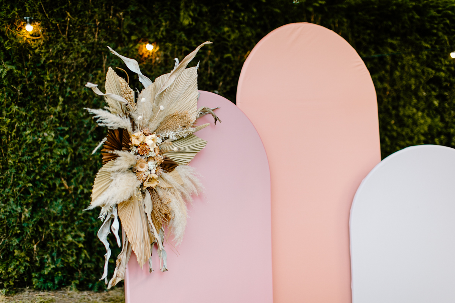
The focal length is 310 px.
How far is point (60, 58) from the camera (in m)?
1.557
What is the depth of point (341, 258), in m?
1.526
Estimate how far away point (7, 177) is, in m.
1.521
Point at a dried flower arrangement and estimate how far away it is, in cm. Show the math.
Pixel: (147, 161)
Edges: (116, 283), (176, 60)
Size in the image = √((176 − 116)² + (283 − 60)²) = 231 px
Actual size ≈ 90.7 cm
Depth = focal length × actual size / size in the image = 310 × 90.7 / 231 = 121.7 cm
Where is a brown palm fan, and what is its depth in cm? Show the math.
Pixel: (115, 144)
Edges: (102, 163), (125, 129)
Size in the image = √((125 − 102)² + (163 − 129)²) = 41 px
Actual size ≈ 15.5 cm
Depth = focal length × actual size / size in the image = 310 × 15.5 / 41 = 117.2 cm
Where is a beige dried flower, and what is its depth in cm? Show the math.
Pixel: (127, 92)
Edges: (119, 76), (134, 108)
Size in the image = √((134 − 119)² + (108 − 76)²) = 35 px
Actual size ≈ 14.0 cm
Depth = focal length × actual size / size in the image = 310 × 14.0 / 35 = 124.0 cm
